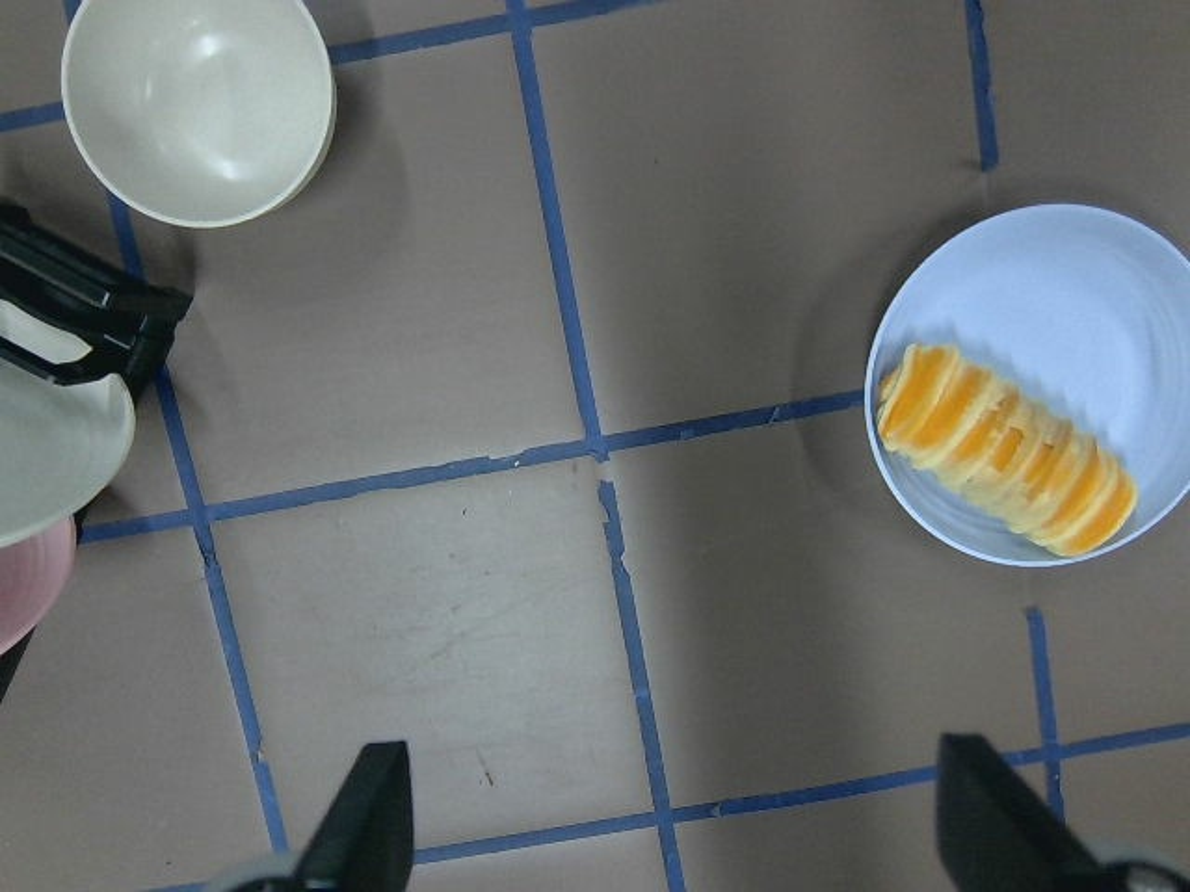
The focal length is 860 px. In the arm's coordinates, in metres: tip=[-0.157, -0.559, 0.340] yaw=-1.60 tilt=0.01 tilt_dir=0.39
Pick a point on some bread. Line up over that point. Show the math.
Bread: at (952, 417)
Spot straight below the gripper: (629, 487)
Error right in the image ≈ 0.170 m
Error up in the image ≈ 0.041 m
Image right, in the arm's axes = (cos(yaw), sin(yaw)) = (cos(-1.60), sin(-1.60)) = (-0.029, -1.000)
Image up, in the arm's axes = (-sin(yaw), cos(yaw)) = (1.000, -0.029)
Move = error right · image right + error up · image up = 0.170 · (-0.029, -1.000) + 0.041 · (1.000, -0.029) = (0.036, -0.171) m
New position = tip + move = (-0.157, -0.559) + (0.036, -0.171) = (-0.121, -0.730) m
Length of the move = √(0.036² + (-0.171)²) = 0.175 m
Already lined up (within 0.02 m)? 0.175 ≥ 0.02, so no
